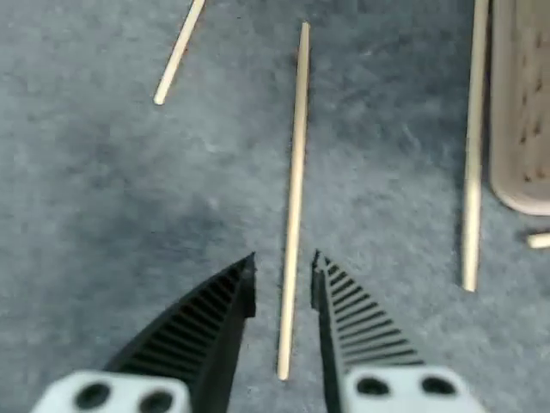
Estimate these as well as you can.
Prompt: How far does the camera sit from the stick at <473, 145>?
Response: 188 millimetres

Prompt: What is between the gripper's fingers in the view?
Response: A thin pale stick

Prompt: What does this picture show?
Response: A gripper with black ribbed fingers is reaching toward a thin pale stick on a mottled grey surface, with more sticks and part of a beige container nearby.

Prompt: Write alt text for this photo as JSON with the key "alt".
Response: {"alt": "Gripper fingers on either side of a pale stick on a grey surface, with other sticks and a beige container at the edges"}

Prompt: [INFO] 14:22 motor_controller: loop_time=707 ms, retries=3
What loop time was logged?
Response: The logged loop time was 707 ms.

